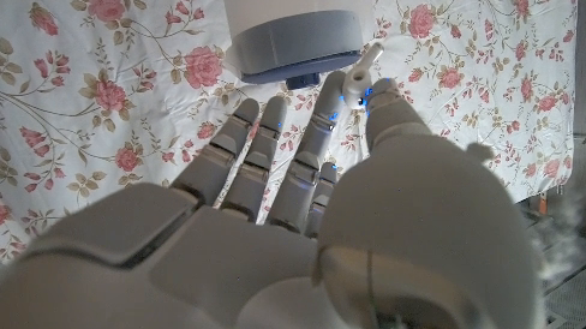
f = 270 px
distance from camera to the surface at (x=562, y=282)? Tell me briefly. That's 1451 millimeters.
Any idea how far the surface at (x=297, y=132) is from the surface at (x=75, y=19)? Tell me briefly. Roughly 500 millimeters in a straight line.
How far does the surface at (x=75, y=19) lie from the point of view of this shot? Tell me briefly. I'd say 529 millimeters.
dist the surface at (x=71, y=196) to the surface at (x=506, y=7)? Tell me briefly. It's about 1252 millimeters.
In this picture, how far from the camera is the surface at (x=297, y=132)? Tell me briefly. Roughly 704 millimeters from the viewpoint.
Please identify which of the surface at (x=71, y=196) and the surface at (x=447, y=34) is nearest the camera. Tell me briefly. The closer one is the surface at (x=71, y=196).
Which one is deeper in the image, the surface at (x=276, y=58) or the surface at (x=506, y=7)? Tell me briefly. The surface at (x=506, y=7) sits farther back.
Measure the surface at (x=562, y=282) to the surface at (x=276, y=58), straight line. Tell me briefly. It comes to 2065 millimeters.
